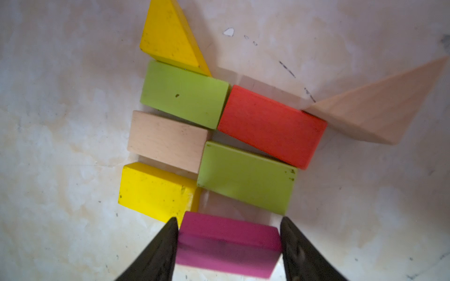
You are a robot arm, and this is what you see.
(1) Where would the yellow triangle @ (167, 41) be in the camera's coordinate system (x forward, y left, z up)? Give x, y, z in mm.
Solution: (94, 34, 54)
